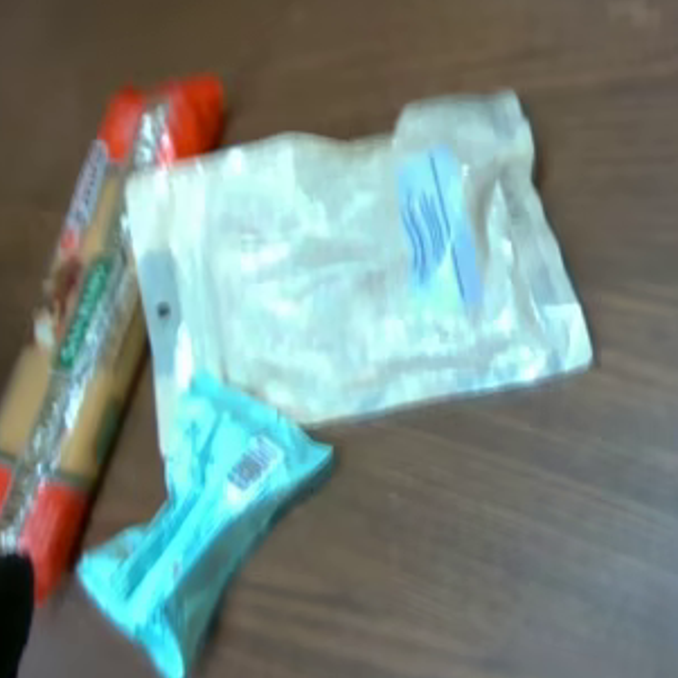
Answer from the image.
From this photo, how wide is the pale blue label at (433, 185)? Answer in millimetres. Answer in a sentence. The real width of the pale blue label at (433, 185) is roughly 29 mm.
Tell me how far into the scene the pale green packet sits, measured from the camera. Answer in millimetres. Answer in a sentence. The z-distance from the camera to the pale green packet is 336 mm.
So how long's the pale blue label at (433, 185)? Answer in millimetres. Answer in a sentence. End to end, the pale blue label at (433, 185) spans about 73 mm.
depth of the pale blue label at (433, 185)
Answer in millimetres. Answer in a sentence. From the lens, the pale blue label at (433, 185) is about 331 mm away.
